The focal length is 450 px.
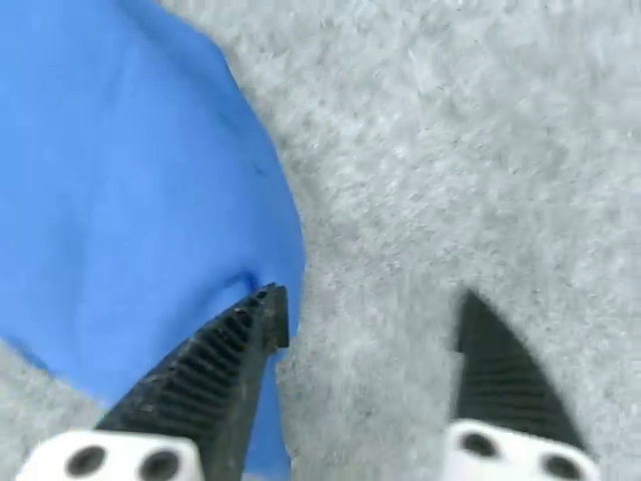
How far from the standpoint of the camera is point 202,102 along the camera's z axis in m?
0.151

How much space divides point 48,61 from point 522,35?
17.6cm

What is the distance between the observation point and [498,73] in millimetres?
189

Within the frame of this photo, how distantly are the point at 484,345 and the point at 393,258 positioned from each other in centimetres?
9.7

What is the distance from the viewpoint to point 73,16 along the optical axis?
143 millimetres

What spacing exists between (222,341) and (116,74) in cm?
9.5

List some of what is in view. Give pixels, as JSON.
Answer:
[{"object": "long blue cloth shirt", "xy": [131, 200]}]

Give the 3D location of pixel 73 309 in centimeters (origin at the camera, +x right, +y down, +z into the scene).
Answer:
(-8.2, 2.6, 15.6)

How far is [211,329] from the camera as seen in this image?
4.26 inches

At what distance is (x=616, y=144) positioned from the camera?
210mm

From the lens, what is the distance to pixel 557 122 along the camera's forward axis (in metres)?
0.201

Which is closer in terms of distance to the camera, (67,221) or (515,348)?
(515,348)

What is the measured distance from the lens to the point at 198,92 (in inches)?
5.92

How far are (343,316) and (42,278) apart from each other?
118 millimetres

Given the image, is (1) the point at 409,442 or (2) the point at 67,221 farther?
(1) the point at 409,442

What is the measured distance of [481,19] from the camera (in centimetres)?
18.1

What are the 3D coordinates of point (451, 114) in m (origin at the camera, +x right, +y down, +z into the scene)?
(0.057, -0.049, 0.189)
